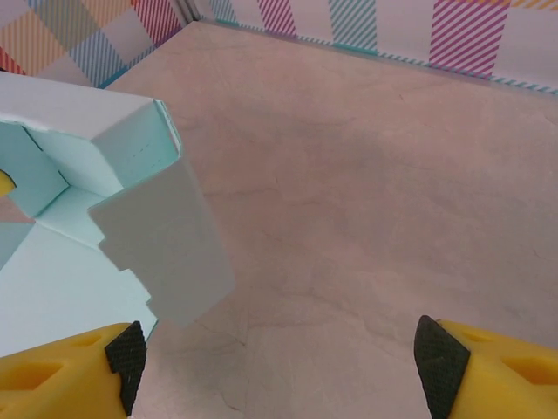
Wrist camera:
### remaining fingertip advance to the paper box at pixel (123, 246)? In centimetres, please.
Approximately 4.4cm

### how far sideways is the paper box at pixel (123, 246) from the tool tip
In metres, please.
0.060m left

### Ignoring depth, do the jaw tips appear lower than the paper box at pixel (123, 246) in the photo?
Yes

